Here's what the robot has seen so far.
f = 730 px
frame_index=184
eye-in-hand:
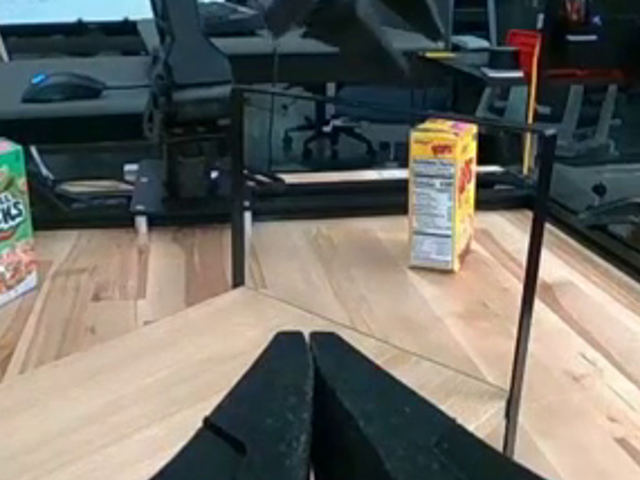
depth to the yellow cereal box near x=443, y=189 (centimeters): 61.9
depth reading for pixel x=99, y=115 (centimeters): 105.2
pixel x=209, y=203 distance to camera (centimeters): 75.3
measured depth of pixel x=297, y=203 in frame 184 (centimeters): 78.2
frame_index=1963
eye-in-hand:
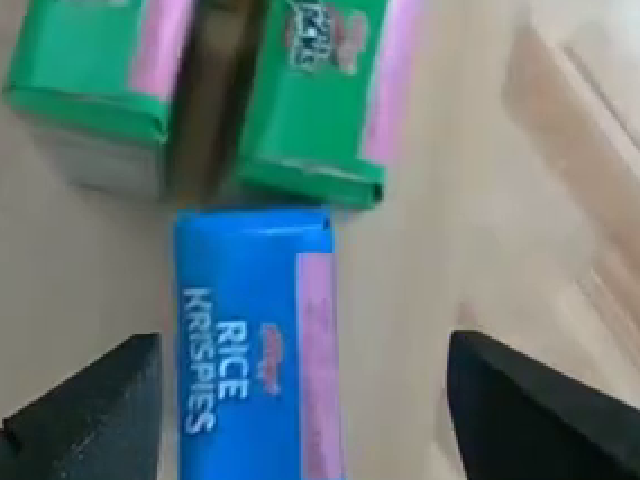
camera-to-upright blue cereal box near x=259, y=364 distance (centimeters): 17.0
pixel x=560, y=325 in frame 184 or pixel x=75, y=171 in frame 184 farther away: pixel x=75, y=171 in frame 184
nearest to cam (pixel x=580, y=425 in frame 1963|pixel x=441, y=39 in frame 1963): pixel x=580, y=425 in frame 1963
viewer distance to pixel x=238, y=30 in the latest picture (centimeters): 31.0
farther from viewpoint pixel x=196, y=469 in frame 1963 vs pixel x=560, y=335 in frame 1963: pixel x=560, y=335 in frame 1963
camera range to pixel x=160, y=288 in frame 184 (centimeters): 59.7
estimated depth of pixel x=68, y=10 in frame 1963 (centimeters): 17.1
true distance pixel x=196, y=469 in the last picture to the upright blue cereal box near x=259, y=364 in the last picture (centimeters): 2.8
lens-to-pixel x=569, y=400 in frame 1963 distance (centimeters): 8.5
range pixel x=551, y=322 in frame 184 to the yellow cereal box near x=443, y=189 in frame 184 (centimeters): 13.7
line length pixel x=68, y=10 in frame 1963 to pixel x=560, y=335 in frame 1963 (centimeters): 28.4
